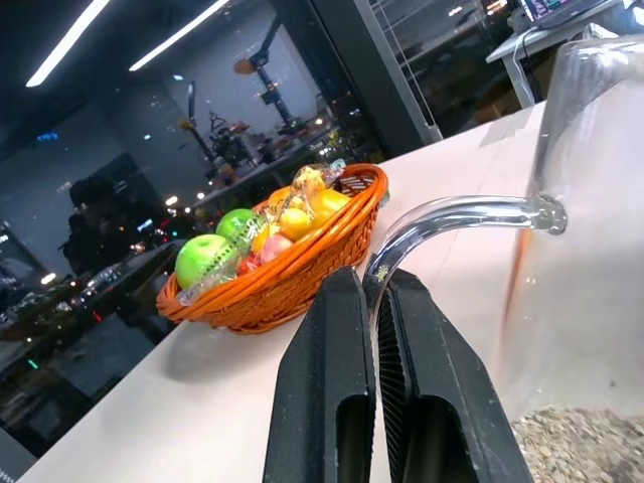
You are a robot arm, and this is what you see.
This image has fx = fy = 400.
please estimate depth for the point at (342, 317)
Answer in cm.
7.4 centimeters
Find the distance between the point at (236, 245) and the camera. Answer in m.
0.380 meters
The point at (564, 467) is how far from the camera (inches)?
5.2 inches
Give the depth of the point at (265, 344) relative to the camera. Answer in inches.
13.6 inches
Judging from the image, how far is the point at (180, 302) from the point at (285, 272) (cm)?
10.0 centimeters
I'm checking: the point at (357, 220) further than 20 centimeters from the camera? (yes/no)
Yes
